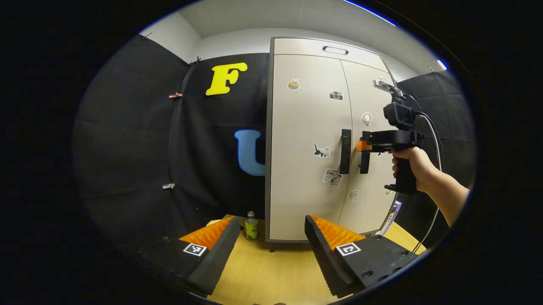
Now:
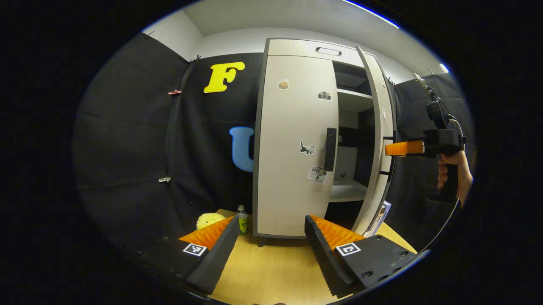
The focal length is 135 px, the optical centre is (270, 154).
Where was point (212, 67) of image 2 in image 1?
[213, 68]
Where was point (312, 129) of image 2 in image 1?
[325, 131]
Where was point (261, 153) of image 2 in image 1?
[273, 157]
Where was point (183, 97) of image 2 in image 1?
[185, 100]
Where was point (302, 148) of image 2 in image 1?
[316, 151]
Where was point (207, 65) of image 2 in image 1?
[208, 66]
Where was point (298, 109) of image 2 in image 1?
[311, 110]
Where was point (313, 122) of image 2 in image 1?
[326, 123]
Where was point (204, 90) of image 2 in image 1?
[206, 93]
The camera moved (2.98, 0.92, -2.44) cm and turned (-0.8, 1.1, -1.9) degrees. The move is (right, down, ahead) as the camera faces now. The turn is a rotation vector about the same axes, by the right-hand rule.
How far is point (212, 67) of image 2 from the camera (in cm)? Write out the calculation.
In image 1: (213, 68)
Lens distortion: too large to triangulate
Estimated depth ≈ 76.0 cm
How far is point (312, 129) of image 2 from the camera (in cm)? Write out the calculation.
In image 1: (325, 131)
Lens distortion: too large to triangulate
Estimated depth ≈ 40.1 cm
